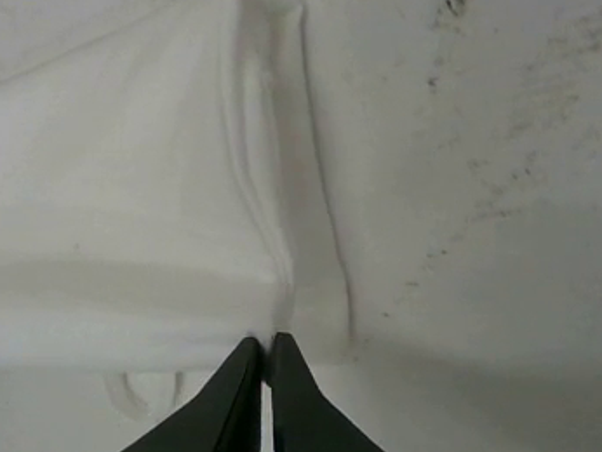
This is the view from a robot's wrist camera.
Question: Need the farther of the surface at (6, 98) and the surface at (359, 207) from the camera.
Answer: The surface at (6, 98).

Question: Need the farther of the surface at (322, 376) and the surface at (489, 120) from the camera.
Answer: The surface at (322, 376).

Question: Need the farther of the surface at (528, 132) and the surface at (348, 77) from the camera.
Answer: The surface at (348, 77).

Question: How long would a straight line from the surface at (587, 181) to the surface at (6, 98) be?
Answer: 21.7 cm.

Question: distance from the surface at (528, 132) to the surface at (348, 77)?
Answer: 4.9 cm.

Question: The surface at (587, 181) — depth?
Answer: 14.3 cm.

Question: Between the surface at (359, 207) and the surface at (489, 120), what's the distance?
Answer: 4.1 cm.

